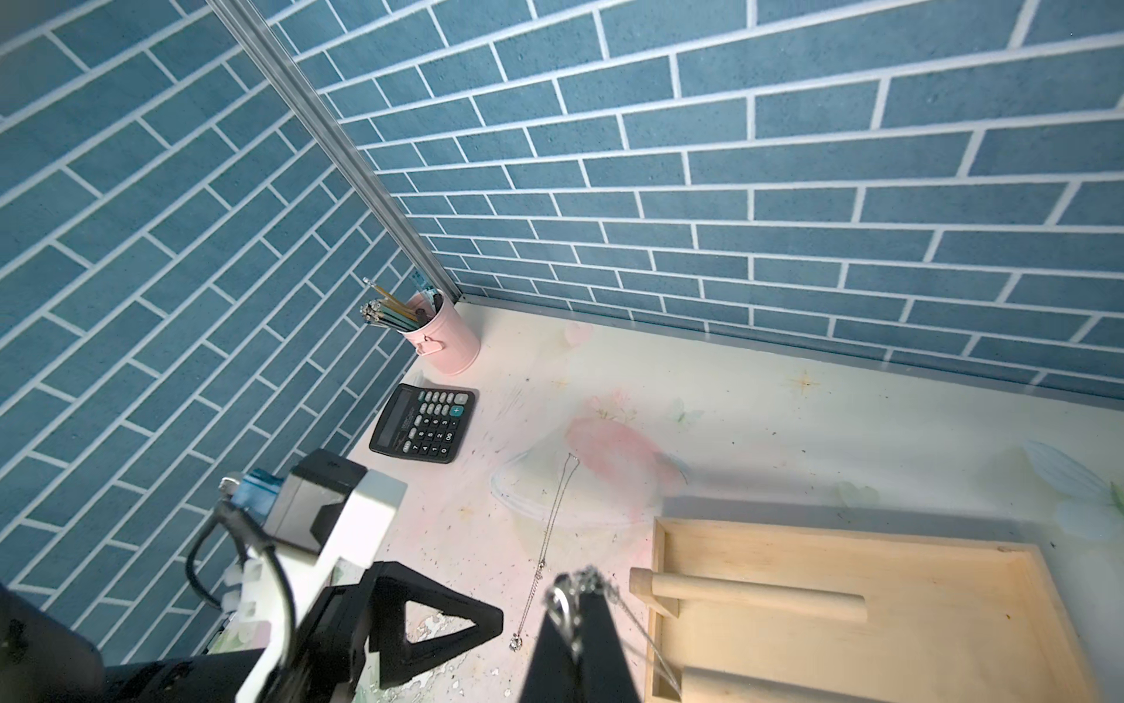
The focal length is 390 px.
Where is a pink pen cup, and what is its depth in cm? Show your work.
Location: (446, 343)
Endpoints: (428, 321), (471, 364)
Size in the image = √((471 − 428)² + (364 − 321)²) = 61 px
Physical size ≈ 10.8 cm
Depth = focal length × physical size / size in the image = 390 × 10.8 / 61 = 69.0 cm
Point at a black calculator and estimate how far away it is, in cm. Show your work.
Location: (423, 420)
Endpoints: (416, 460), (427, 388)
Size in the image = √((427 − 416)² + (460 − 388)²) = 73 px
Physical size ≈ 11.6 cm
Depth = focal length × physical size / size in the image = 390 × 11.6 / 73 = 62.0 cm
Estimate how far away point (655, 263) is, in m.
0.541
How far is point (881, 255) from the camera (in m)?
0.389
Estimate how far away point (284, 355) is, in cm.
64.6
